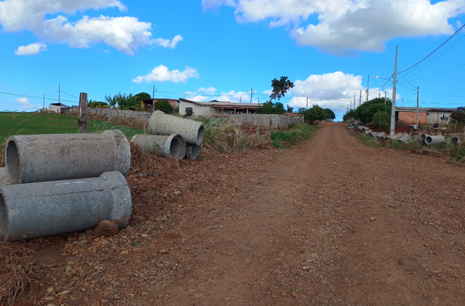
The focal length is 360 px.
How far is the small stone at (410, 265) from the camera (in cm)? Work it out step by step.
Edges: (398, 263), (419, 267)
True size ≈ 23.0 cm
Size in the image = √((419 - 398)² + (267 - 263)²) = 21 px
Depth = focal length · true size / size in the image = 360 · 23.0 / 21 = 394.3 cm
